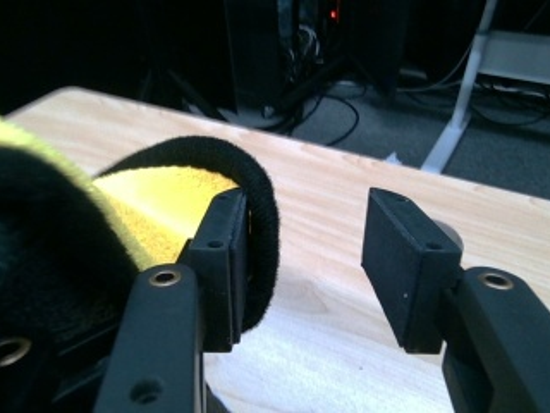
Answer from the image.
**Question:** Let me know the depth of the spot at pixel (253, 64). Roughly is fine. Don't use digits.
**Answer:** One hundred fifty-one centimetres.

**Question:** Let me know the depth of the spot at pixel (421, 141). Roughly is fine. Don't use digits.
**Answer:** One hundred forty-six centimetres.

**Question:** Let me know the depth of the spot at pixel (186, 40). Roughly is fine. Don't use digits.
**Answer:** One hundred forty centimetres.

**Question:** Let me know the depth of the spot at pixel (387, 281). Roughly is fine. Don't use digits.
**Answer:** Nine centimetres.

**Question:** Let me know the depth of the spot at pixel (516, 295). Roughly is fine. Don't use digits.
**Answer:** Six centimetres.

